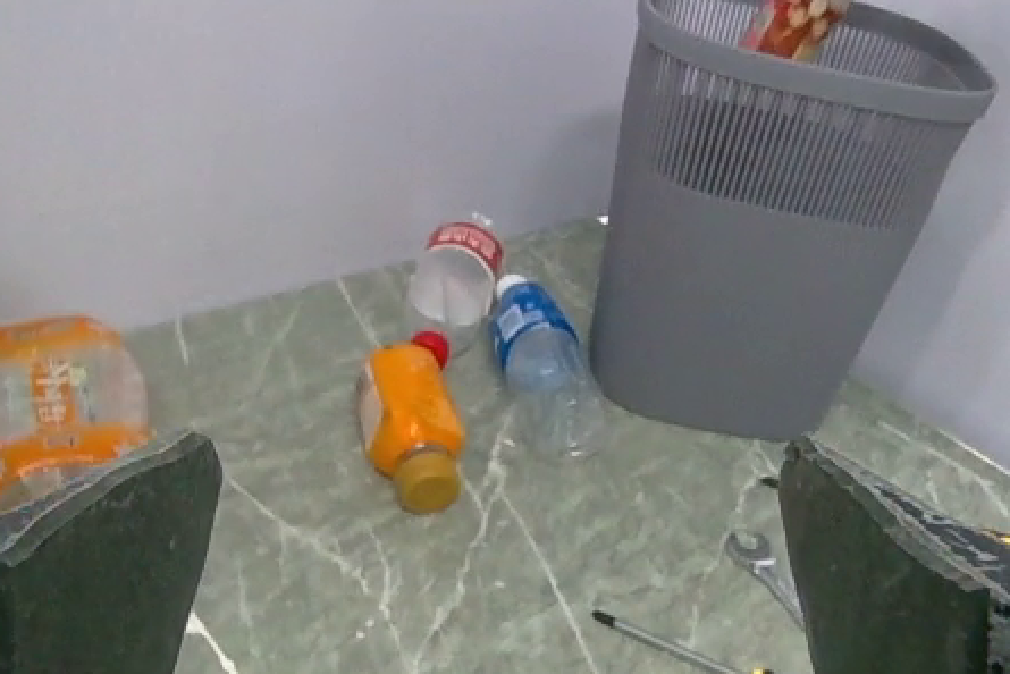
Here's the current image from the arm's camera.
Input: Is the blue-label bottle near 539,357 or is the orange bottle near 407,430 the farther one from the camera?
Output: the blue-label bottle
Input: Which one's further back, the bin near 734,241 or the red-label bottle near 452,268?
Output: the red-label bottle
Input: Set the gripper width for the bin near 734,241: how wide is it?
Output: 21.6 centimetres
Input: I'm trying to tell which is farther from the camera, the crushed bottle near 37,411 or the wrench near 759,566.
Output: the wrench
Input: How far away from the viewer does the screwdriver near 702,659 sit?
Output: 57.9 centimetres
